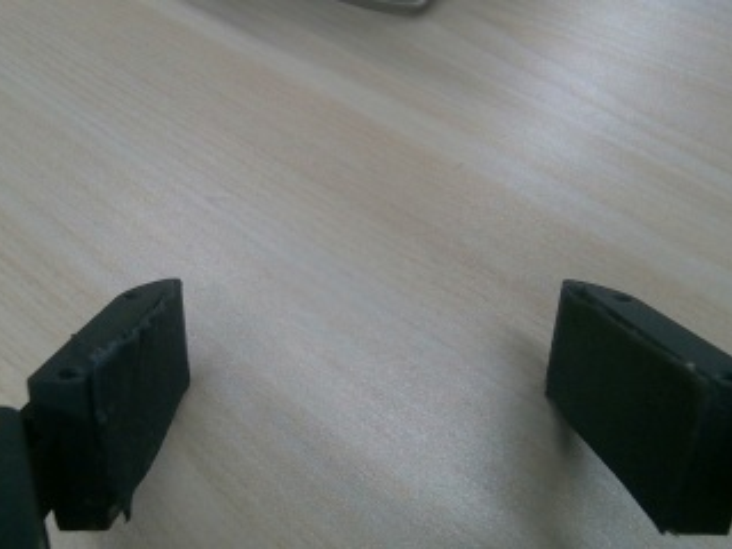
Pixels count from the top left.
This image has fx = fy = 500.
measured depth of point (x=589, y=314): 82 millimetres
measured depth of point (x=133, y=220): 124 millimetres
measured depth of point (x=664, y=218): 135 millimetres
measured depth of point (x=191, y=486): 97 millimetres
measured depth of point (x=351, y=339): 114 millimetres
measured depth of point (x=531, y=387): 112 millimetres
